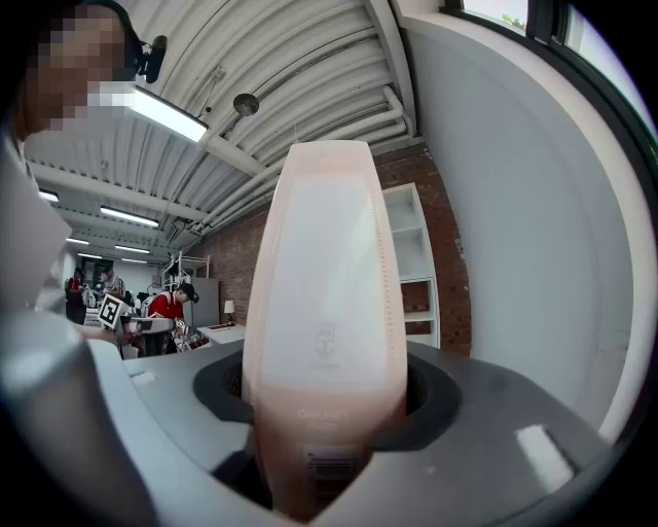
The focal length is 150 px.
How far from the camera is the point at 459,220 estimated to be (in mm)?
961

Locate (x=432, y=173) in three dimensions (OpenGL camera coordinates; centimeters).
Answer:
(93.1, 78.1, -112.7)

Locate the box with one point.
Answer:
(324, 330)

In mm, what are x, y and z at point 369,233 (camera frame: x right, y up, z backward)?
(22, 15, -81)

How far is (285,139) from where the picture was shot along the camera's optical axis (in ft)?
4.951

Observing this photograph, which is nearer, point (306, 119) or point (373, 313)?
point (373, 313)

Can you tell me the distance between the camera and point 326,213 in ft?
0.280

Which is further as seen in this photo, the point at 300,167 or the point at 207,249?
the point at 207,249

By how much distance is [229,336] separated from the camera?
4.966ft

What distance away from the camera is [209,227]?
102.74 inches

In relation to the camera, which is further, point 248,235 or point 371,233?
point 248,235

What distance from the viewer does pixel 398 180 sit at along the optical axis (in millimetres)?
1276

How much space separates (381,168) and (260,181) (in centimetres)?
136.2

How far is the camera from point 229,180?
2022 mm

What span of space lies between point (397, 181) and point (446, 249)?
0.745 meters

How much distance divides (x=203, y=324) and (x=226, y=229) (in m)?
1.793

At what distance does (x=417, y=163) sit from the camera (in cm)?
119.5

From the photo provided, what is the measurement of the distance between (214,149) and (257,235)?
1.242 m
